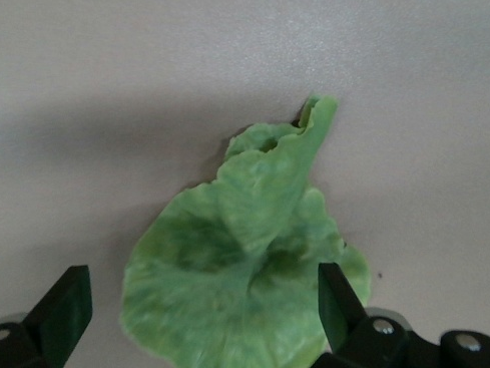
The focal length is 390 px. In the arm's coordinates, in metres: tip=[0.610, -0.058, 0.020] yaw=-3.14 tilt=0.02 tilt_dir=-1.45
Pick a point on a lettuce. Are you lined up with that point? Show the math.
Lettuce: pixel (248, 279)
Spot straight below the gripper: (208, 248)
Gap right in the image ≈ 0.019 m
Gap up in the image ≈ -0.017 m
Image right, in the arm's axes = (cos(yaw), sin(yaw)) = (cos(-3.14), sin(-3.14)) = (-1.000, -0.002)
Image up, in the arm's axes = (-sin(yaw), cos(yaw)) = (0.002, -1.000)
Move = gap right × image right + gap up × image up = 0.019 × (-1.000, -0.002) + (-0.017) × (0.002, -1.000) = (-0.019, 0.017) m
Goal = tip + move = (0.610, -0.058) + (-0.019, 0.017) = (0.591, -0.041) m
Length of the move = √((-0.019)² + 0.017²) = 0.025 m
Lined up (within 0.02 m)? 0.025 ≥ 0.02, so no
